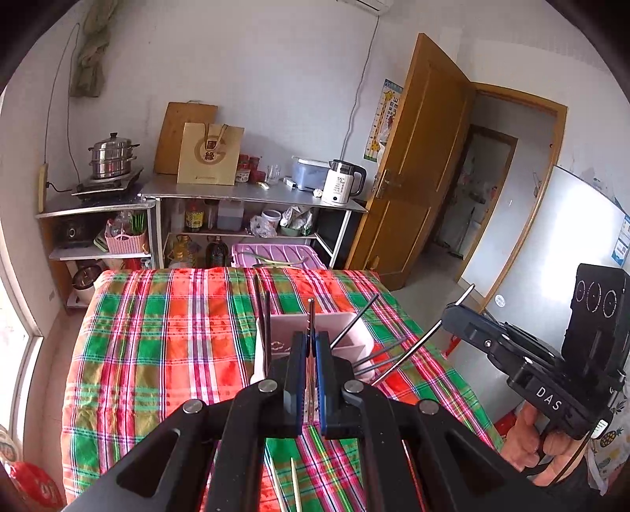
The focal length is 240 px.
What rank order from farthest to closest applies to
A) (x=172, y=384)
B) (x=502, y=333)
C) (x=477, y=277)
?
(x=477, y=277) → (x=172, y=384) → (x=502, y=333)

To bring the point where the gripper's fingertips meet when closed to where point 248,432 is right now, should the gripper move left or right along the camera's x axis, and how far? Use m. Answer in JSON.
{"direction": "left", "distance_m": 0.017}

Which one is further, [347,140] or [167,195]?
[347,140]

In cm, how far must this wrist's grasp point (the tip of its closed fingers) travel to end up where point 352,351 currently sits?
21.2

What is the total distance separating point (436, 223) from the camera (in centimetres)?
307.2

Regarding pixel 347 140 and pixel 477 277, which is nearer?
pixel 347 140

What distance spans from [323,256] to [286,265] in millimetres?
337

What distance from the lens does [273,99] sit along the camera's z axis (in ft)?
3.853

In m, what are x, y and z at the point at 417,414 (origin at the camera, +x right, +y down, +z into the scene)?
(0.034, 0.045, 0.064)

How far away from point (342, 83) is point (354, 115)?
0.852ft

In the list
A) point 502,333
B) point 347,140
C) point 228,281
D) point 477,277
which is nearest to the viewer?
point 502,333

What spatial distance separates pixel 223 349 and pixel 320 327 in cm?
18.5

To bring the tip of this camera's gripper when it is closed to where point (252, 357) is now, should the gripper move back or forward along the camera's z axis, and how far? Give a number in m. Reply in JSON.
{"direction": "forward", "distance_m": 0.263}

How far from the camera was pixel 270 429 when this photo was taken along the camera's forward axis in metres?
0.064

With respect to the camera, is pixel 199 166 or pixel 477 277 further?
pixel 477 277

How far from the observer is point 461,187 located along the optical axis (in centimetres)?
299.9

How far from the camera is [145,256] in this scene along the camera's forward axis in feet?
3.228

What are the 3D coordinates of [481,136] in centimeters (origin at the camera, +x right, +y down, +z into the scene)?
(233.1, -191.5, 231.0)

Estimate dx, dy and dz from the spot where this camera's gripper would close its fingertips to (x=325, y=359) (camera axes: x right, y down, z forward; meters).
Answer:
(0.006, 0.000, -0.034)

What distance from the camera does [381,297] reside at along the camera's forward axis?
2.150 ft

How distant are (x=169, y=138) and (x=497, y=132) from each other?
3280 millimetres

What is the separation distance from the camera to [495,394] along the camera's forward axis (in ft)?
2.664

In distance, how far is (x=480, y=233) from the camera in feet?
7.804

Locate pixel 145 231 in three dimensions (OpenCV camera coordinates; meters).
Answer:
(-0.800, -0.213, 0.951)

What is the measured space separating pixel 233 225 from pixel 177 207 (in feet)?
1.224

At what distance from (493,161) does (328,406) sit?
3729mm

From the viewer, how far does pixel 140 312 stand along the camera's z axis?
39.1cm
